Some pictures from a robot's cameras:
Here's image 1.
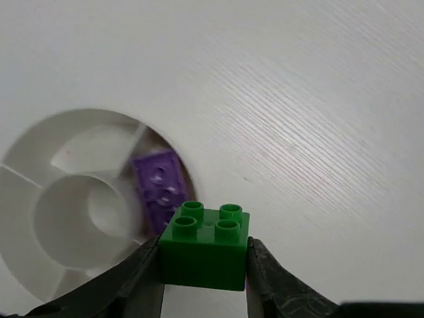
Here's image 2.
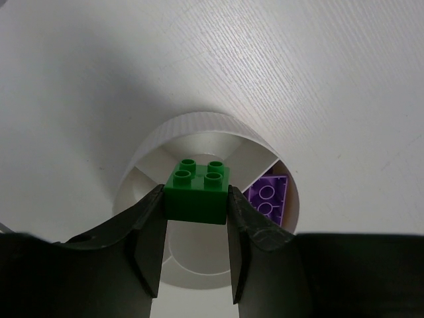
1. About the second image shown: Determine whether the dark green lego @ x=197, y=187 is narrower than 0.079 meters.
yes
